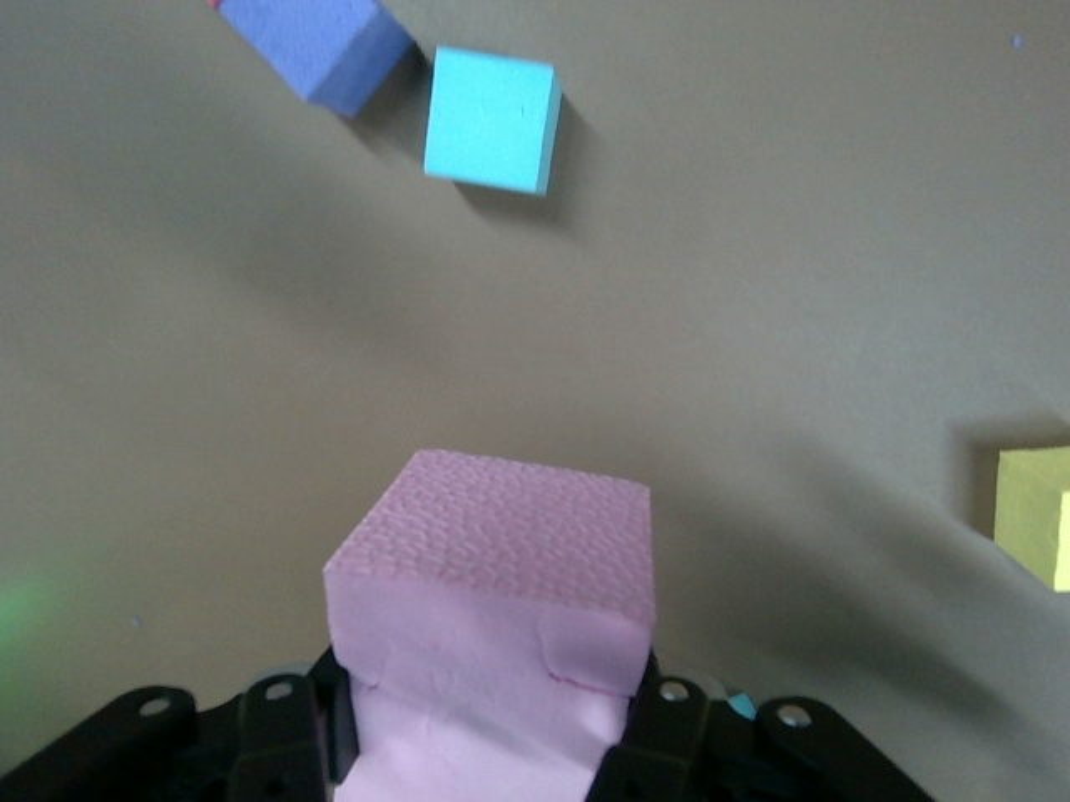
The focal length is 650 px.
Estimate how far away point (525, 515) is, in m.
0.132
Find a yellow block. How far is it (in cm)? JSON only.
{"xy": [1034, 477], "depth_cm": 37.6}
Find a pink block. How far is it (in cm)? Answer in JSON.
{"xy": [492, 585], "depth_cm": 11.0}
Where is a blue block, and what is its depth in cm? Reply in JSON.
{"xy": [495, 104], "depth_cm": 32.1}
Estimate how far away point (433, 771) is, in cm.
12.4
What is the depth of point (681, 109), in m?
0.370
